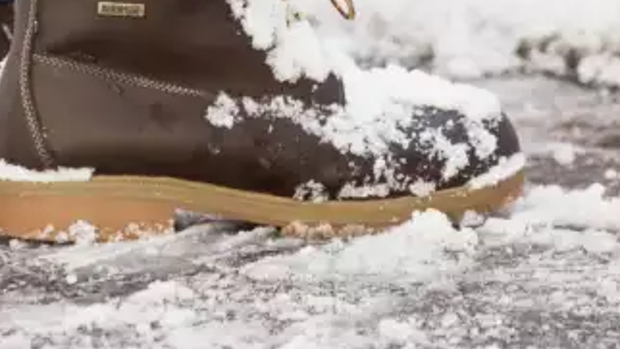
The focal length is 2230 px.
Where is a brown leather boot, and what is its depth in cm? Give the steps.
Pixel: (212, 99)
Opposite edges: (8, 56), (520, 168)
Size in pixels = sqrt((520 - 8)**2 + (168 - 56)**2) = 524 px
True size ~ 30.1 cm
Distance = focal length * true size / size in pixels = 2230 * 30.1 / 524 = 128.1 cm
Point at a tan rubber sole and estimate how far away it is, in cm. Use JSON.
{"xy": [205, 199], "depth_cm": 127.8}
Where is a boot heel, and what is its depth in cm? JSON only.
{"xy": [76, 211], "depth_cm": 126.0}
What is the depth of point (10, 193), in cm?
126.1
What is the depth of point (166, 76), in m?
1.279
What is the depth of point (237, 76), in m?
1.294
